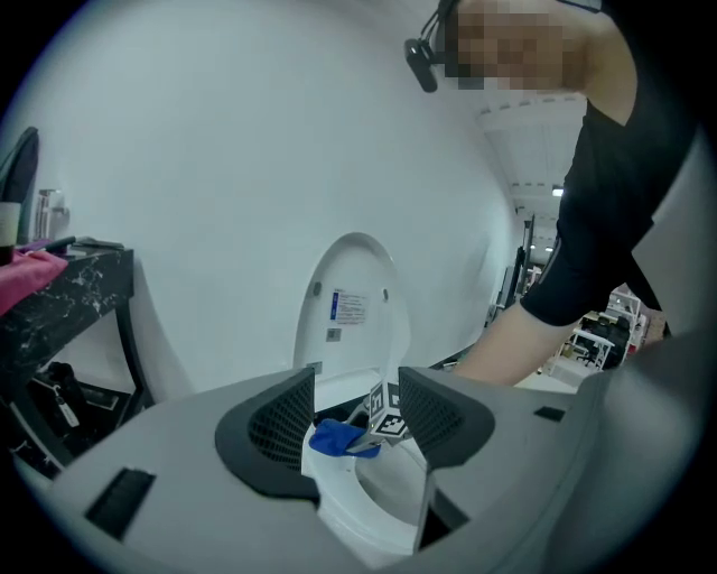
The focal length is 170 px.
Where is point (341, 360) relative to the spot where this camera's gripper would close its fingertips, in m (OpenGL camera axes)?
(-0.071, -0.194, -0.416)

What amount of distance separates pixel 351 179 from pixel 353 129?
192 mm

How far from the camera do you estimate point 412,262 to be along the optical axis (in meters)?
0.659

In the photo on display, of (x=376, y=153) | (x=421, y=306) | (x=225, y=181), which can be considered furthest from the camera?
(x=421, y=306)

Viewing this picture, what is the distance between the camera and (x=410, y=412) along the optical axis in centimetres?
9.8

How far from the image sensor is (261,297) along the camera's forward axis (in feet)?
1.237

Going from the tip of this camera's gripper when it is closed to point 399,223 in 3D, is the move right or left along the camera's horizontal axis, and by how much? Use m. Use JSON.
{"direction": "right", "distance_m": 0.135}

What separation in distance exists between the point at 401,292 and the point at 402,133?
0.644 meters

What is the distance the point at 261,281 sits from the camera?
373mm

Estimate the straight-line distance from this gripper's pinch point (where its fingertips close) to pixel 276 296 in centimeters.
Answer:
36.1

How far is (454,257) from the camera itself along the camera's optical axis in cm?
84.6

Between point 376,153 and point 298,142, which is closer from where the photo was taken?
point 298,142

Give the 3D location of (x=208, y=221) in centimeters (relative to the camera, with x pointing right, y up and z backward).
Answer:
(-33.4, 14.2, -28.7)

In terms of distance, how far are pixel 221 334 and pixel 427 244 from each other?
0.780 meters

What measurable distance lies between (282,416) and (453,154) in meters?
1.186

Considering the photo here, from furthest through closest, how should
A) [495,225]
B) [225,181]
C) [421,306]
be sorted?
1. [495,225]
2. [421,306]
3. [225,181]

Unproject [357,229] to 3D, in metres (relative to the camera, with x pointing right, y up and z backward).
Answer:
(-0.007, 0.172, -0.501)

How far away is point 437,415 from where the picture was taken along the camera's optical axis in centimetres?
7.0

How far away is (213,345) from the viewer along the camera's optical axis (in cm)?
31.8

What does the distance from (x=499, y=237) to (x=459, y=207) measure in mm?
857

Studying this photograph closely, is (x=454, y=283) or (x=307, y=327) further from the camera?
(x=454, y=283)

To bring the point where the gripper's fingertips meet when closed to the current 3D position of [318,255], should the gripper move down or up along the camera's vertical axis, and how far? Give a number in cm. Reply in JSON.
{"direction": "up", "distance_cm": 13.5}

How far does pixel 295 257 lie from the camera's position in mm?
413

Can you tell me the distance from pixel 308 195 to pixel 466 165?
3.414 ft

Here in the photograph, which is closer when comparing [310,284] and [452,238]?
[310,284]

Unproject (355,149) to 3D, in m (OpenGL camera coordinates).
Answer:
(-0.015, 0.435, -0.456)

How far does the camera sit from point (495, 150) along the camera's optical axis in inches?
44.81
